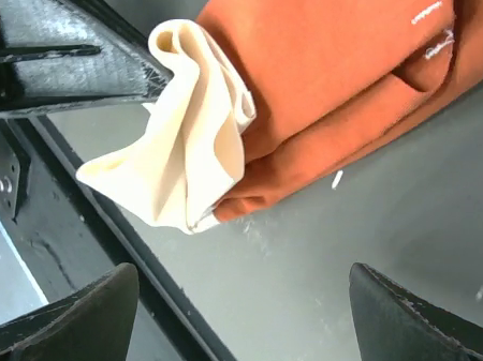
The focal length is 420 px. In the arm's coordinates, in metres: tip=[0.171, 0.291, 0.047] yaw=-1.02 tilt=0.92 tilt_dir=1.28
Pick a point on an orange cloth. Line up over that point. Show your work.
Orange cloth: pixel (351, 46)
Spot straight below the gripper: (304, 247)
Gap right in the picture ≈ 0.029 m
Gap up in the picture ≈ 0.075 m
Picture right, in the arm's axes = (cos(yaw), sin(yaw)) = (cos(-1.02), sin(-1.02)) = (0.523, -0.852)
Picture up, in the arm's axes = (-sin(yaw), cos(yaw)) = (0.852, 0.523)
Move = gap right × picture right + gap up × picture up = 0.029 × (0.523, -0.852) + 0.075 × (0.852, 0.523) = (0.079, 0.015) m
Target = tip + move = (0.171, 0.291) + (0.079, 0.015) = (0.250, 0.306) m
Distance to move = √(0.079² + 0.015²) = 0.080 m
Already lined up (within 0.02 m)? 0.080 ≥ 0.02, so no
